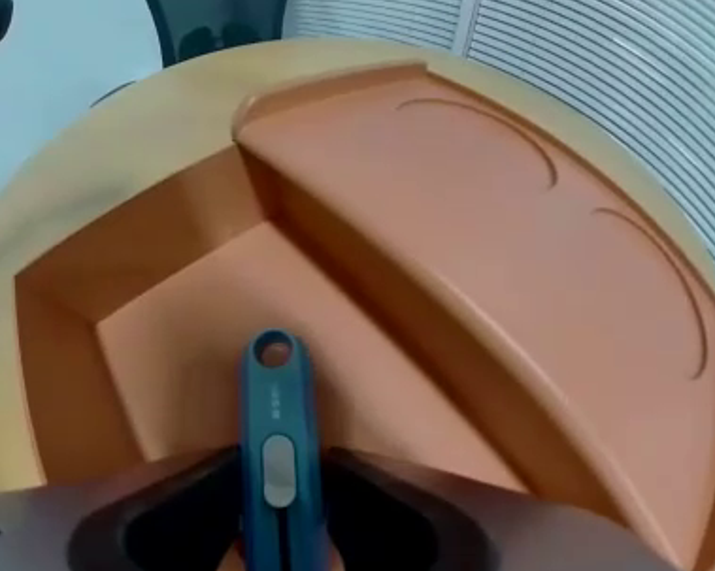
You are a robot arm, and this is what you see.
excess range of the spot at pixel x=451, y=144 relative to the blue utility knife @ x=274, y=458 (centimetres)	4.2
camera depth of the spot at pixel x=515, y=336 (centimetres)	7.8
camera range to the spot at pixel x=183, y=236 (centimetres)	12.8
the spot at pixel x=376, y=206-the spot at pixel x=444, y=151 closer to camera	spot at pixel x=376, y=206
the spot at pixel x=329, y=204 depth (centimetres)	9.9
